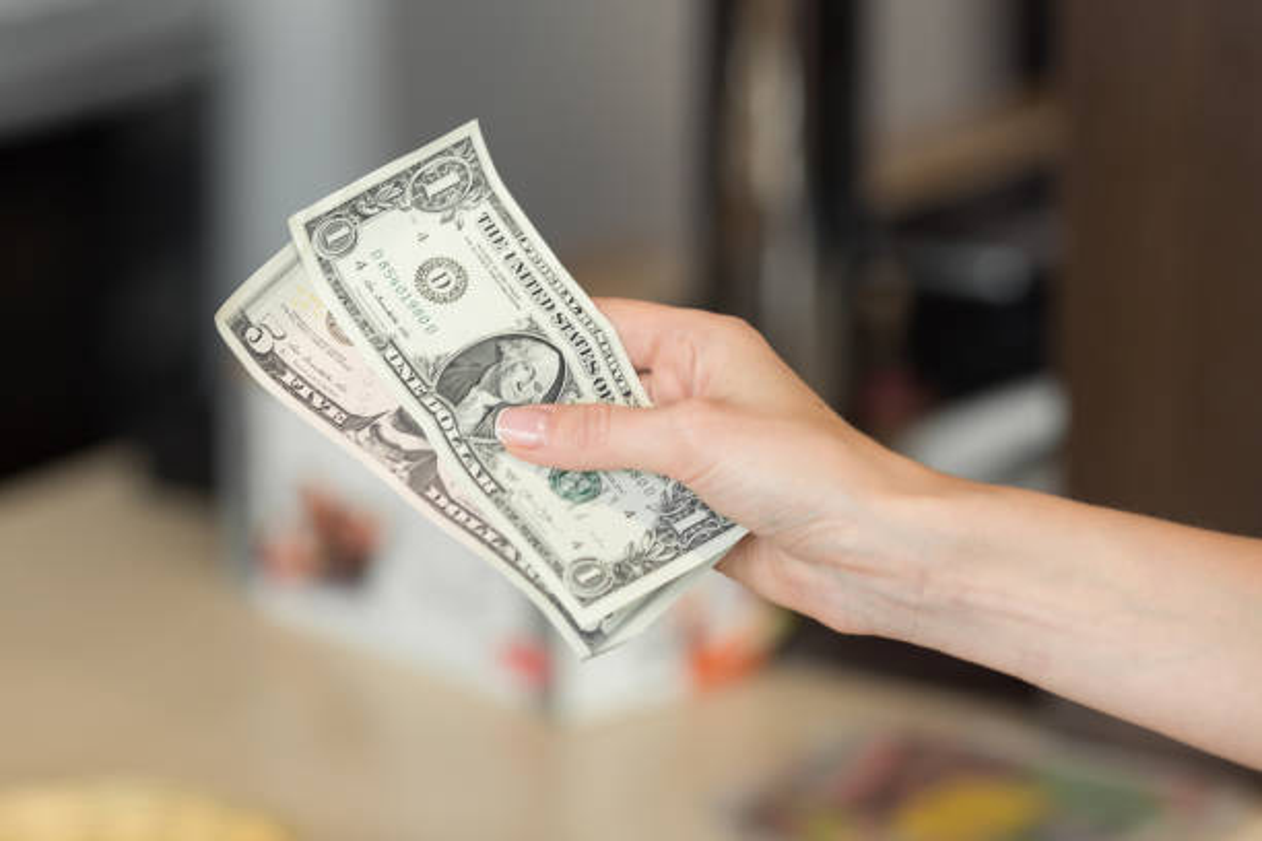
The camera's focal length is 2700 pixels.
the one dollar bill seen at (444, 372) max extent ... 15.8 centimeters
